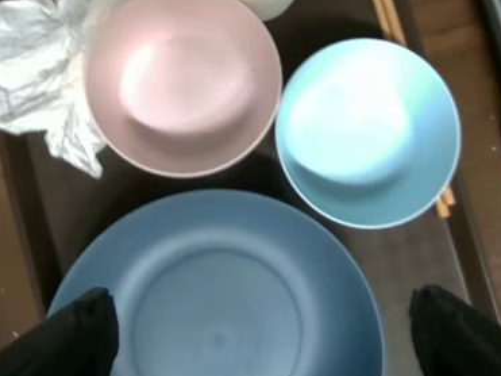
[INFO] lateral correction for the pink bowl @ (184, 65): Left 0.055 m
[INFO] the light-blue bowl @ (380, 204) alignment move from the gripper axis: Right 0.082 m / down 0.091 m
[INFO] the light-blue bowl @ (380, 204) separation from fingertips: 0.220 m
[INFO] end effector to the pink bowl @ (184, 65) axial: 0.238 m
